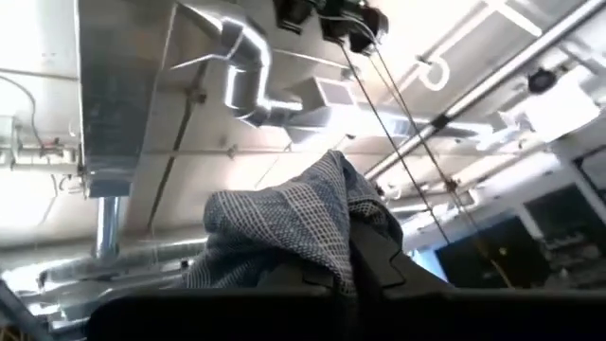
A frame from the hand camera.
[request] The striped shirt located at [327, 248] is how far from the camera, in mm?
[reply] Estimated at 73 mm.
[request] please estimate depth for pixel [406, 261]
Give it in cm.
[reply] Its depth is about 6.9 cm.
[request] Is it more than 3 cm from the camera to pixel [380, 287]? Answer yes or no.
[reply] Yes.
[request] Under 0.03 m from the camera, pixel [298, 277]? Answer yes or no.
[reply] No.
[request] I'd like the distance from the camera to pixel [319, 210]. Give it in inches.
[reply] About 3.1 in.
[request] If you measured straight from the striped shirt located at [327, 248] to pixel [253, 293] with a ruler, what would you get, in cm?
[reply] I'd say 3.9 cm.
